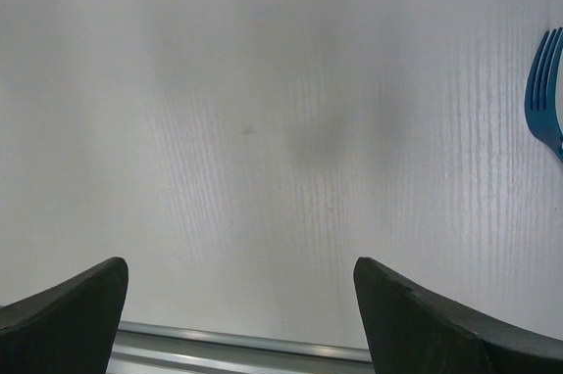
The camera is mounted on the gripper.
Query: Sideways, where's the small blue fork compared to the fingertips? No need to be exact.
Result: 6 in right.
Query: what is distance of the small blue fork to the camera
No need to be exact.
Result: 8 in.
